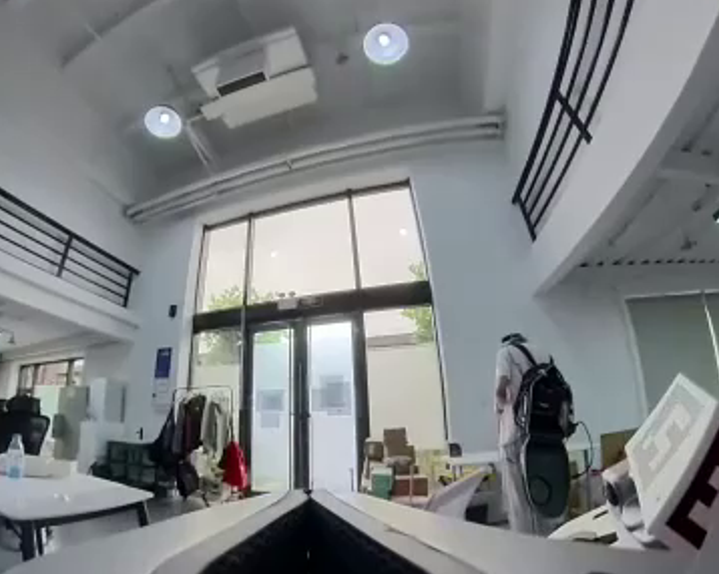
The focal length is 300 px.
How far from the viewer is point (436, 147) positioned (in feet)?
15.652

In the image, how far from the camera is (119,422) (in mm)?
3491

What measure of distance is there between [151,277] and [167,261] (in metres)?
0.413

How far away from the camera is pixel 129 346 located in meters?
4.053

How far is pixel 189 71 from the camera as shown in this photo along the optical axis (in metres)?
3.953

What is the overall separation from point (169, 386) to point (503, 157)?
607.7cm

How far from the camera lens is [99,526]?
61.93 inches

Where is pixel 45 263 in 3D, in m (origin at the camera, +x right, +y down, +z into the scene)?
(-4.287, -0.534, 2.902)

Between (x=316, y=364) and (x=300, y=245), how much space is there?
188.6 centimetres

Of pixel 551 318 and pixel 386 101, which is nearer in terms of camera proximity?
pixel 551 318

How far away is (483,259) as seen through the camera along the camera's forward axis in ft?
12.914

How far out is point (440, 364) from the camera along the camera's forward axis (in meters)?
3.672

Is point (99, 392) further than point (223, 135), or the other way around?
point (223, 135)

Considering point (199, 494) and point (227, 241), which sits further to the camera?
point (227, 241)

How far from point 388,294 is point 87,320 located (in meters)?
4.411

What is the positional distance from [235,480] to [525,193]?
5.170 meters

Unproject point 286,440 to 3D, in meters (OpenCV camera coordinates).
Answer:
(-0.920, 2.012, 3.546)

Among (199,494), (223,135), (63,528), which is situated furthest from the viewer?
(223,135)

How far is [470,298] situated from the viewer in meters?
3.765

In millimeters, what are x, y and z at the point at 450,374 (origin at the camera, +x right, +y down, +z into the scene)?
(1089, 990, 3445)

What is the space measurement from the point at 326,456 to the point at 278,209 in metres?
3.967

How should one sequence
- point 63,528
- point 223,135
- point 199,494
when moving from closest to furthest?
point 63,528 < point 199,494 < point 223,135

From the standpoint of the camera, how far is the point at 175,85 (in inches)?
159.74
